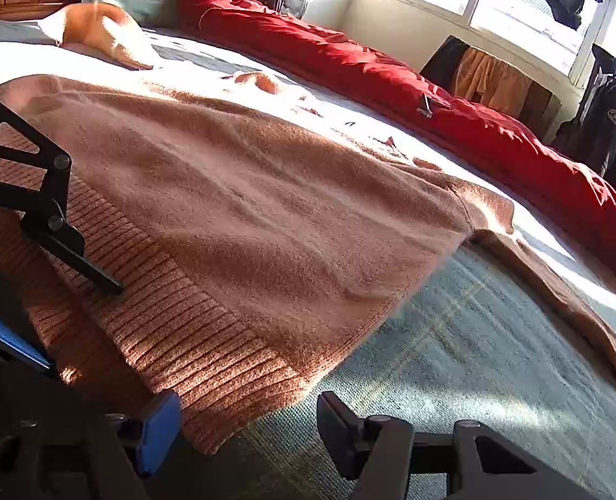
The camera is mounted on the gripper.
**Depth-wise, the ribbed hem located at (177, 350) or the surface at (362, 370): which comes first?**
That's the ribbed hem located at (177, 350).

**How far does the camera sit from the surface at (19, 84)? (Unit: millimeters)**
The camera is 329 mm from the surface at (19, 84).

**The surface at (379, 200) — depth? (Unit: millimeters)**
The surface at (379, 200) sits about 361 mm away.

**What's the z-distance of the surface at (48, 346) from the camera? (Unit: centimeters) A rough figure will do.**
About 16 cm from the camera.

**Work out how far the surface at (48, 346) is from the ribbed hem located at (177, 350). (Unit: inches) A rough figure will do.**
3 in or so.

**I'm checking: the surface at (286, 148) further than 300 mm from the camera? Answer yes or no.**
yes

